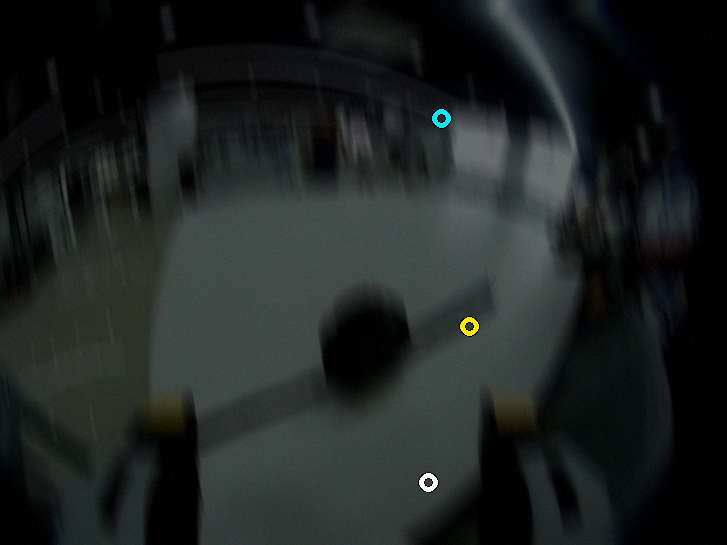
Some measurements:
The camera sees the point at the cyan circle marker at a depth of two hundred six inches.
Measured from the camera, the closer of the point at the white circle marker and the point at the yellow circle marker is the point at the white circle marker.
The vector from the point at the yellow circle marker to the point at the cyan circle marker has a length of two hundred eighty-seven inches.
